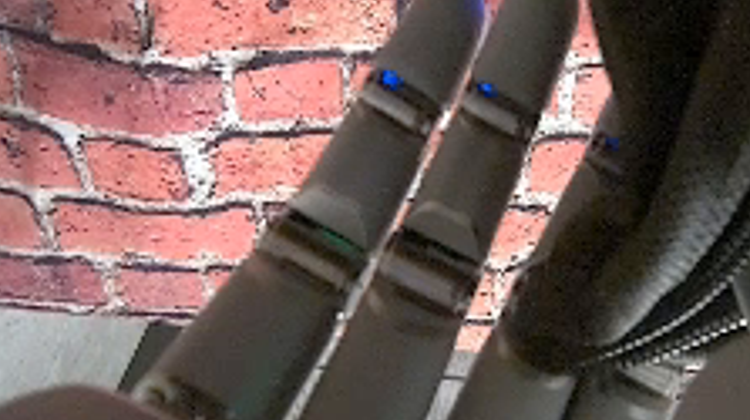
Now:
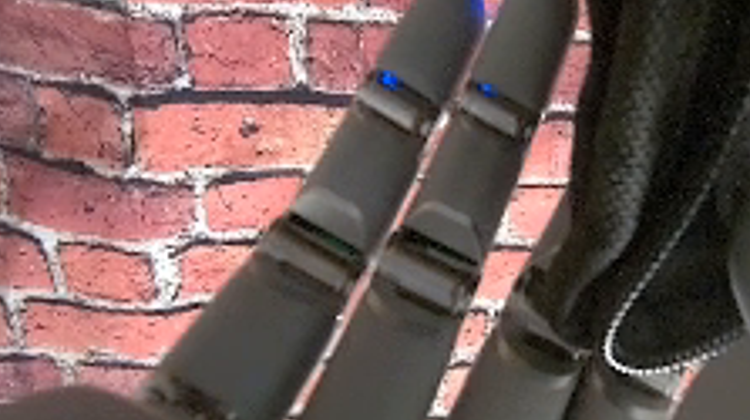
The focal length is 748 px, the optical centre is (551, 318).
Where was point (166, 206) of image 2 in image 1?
[192, 95]
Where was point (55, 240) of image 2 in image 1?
[76, 134]
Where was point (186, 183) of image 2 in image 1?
[212, 68]
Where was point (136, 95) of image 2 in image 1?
out of view
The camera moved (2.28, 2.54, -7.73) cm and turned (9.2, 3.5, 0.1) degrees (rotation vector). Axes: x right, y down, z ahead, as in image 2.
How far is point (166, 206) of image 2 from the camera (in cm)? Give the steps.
Match in image 1: (192, 95)
Lens distortion: small, but non-square pixels can throw off triangulation
Depth by eye ~ 70.5 cm
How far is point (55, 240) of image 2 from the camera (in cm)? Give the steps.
Match in image 1: (76, 134)
Lens distortion: small, but non-square pixels can throw off triangulation
Depth by eye ~ 72.1 cm
